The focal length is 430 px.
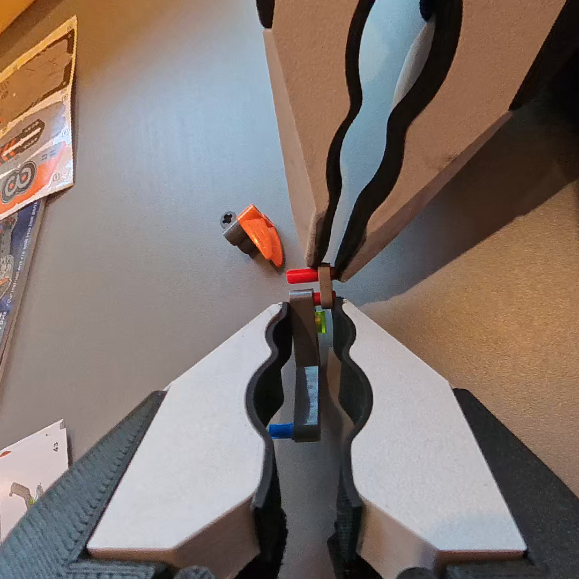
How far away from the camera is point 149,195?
225 millimetres

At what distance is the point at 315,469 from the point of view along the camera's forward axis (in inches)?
5.46

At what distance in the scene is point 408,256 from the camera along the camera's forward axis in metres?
0.15

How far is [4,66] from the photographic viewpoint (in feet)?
1.14

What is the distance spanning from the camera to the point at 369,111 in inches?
6.95

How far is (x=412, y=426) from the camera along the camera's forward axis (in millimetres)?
81

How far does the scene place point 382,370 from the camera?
97mm

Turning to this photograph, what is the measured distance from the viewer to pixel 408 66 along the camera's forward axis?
0.17 metres

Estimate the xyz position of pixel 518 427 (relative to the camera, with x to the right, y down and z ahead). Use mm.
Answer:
(66, 40, 114)

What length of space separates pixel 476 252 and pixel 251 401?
0.09m

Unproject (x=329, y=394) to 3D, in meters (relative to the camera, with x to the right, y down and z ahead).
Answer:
(0.015, 0.038, 0.145)

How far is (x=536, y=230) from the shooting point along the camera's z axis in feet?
0.43

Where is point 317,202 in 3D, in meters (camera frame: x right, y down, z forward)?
(0.009, -0.022, 0.122)
